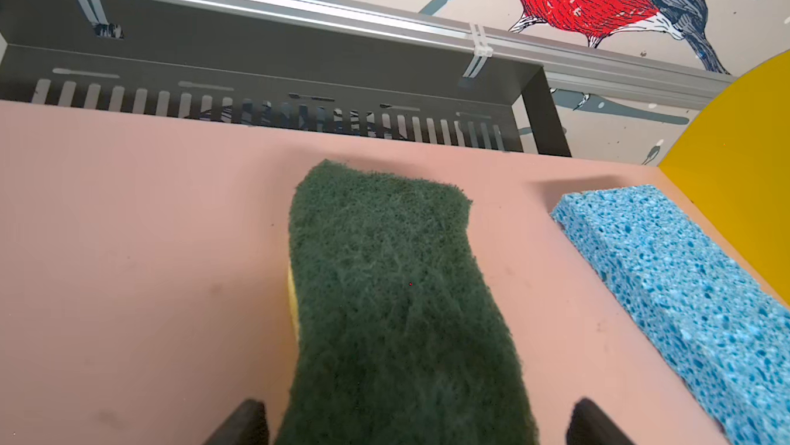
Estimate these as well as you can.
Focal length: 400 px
Query: With zero at the image's left edge, would a horizontal ruler reading at the dark-green scourer exceed one at the light blue sponge?
Result: No.
Query: Of the dark-green scourer or the light blue sponge, which would a left-moving sweep hit last?
Result: The dark-green scourer.
Query: Towing the dark-green scourer and the light blue sponge away from the lens together, is the dark-green scourer the trailing one?
Result: Yes.
Query: In a depth map where nearer surfaces are rendered brighter, which of the light blue sponge or the dark-green scourer would appear brighter?
Result: The dark-green scourer.
